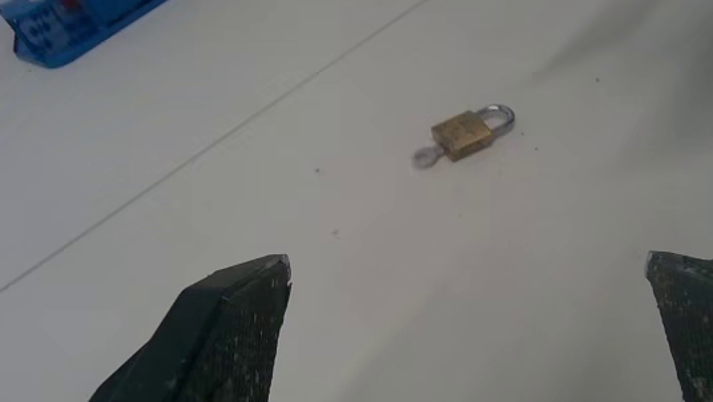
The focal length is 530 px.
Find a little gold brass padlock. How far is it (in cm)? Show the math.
Location: (462, 135)
Edge pixels: (414, 157), (512, 113)
Apparent size = √((512 - 414)² + (157 - 113)²) = 107 px
Physical size ≈ 5.6 cm
Distance from the camera = focal length · physical size / apparent size = 530 · 5.6 / 107 = 27.7 cm
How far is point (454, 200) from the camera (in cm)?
24.0
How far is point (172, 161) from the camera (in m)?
0.307
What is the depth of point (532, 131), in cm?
26.0
